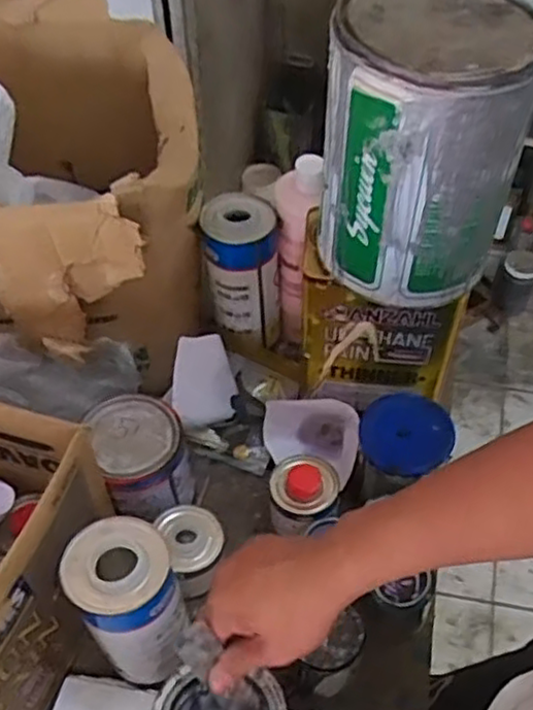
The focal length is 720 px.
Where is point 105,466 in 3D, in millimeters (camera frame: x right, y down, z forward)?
(-153, 109, 700)

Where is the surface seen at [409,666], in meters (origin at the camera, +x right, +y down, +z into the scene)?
(0.145, 0.317, 0.683)

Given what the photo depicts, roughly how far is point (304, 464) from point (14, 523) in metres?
0.29

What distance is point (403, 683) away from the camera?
673mm

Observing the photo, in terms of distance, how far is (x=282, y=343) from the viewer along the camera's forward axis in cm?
96.7

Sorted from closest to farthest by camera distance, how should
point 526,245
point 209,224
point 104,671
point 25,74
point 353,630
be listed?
1. point 353,630
2. point 104,671
3. point 209,224
4. point 25,74
5. point 526,245

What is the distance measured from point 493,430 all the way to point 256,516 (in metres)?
1.09

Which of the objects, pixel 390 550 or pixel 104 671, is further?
pixel 104 671

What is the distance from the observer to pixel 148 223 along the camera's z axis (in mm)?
734

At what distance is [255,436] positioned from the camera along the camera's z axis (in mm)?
869

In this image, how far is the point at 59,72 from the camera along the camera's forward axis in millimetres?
926

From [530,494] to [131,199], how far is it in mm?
464

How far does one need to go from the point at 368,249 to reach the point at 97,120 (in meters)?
0.47

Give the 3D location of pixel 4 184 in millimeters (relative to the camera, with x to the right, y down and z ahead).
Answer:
(-262, -167, 796)

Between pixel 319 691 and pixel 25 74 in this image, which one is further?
pixel 25 74

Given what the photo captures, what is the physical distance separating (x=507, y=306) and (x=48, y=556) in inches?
64.61

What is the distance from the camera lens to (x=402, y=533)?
43.6 centimetres

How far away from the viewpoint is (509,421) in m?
1.74

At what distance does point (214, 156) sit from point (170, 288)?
903 mm

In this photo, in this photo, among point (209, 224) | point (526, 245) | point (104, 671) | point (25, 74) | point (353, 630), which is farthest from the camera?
point (526, 245)

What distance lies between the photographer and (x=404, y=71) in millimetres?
524

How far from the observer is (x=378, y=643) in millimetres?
690

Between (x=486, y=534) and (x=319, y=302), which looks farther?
(x=319, y=302)
